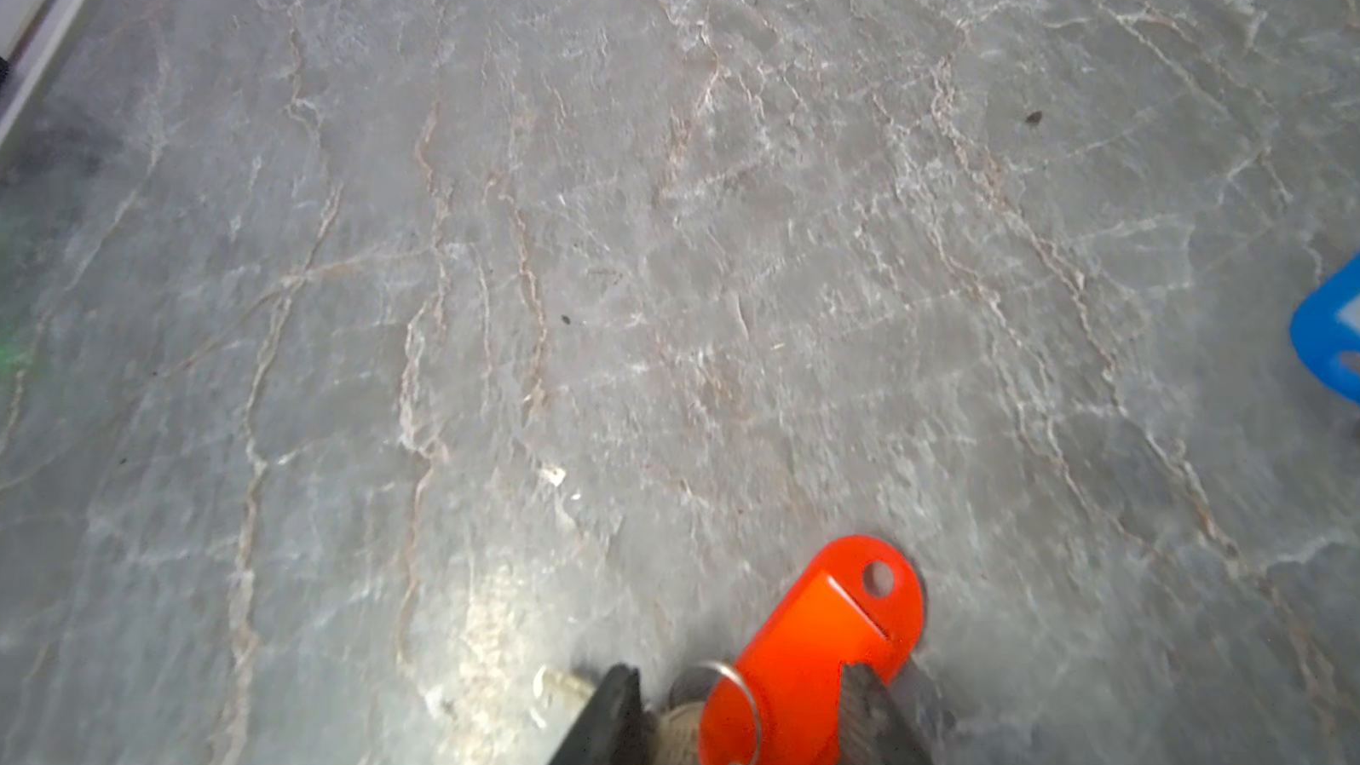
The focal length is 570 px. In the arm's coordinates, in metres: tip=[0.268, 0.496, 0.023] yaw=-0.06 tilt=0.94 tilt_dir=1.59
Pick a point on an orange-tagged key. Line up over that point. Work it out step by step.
Orange-tagged key: at (680, 762)
Spot straight below the gripper: (734, 696)
Offset right in the image ≈ -0.010 m
Offset up in the image ≈ -0.010 m
Image right, in the arm's axes = (cos(yaw), sin(yaw)) = (cos(-0.06), sin(-0.06)) = (0.998, -0.060)
Image up, in the arm's axes = (-sin(yaw), cos(yaw)) = (0.060, 0.998)
Move = offset right × image right + offset up × image up = -0.010 × (0.998, -0.060) + (-0.010) × (0.060, 0.998) = (-0.011, -0.009) m
New position = tip + move = (0.268, 0.496) + (-0.011, -0.009) = (0.257, 0.487) m
Length of the move = √((-0.011)² + (-0.009)²) = 0.014 m
Lined up to begin with (within 0.02 m)? 0.014 < 0.02, so yes
